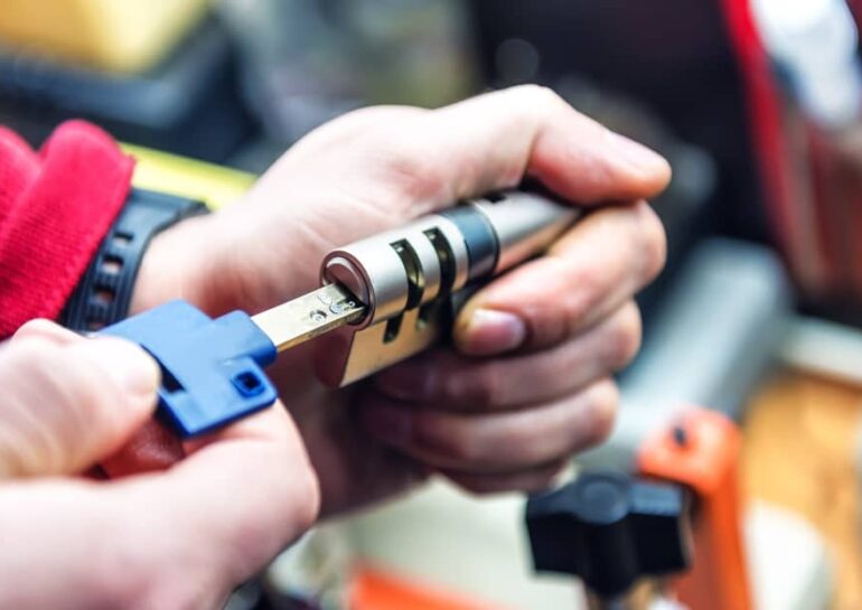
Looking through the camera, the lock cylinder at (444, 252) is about 37.7cm away.
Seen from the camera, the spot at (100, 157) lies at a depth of 40.6cm.
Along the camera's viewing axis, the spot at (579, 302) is 41.5cm out.
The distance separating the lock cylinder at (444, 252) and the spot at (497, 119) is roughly 4.9cm.
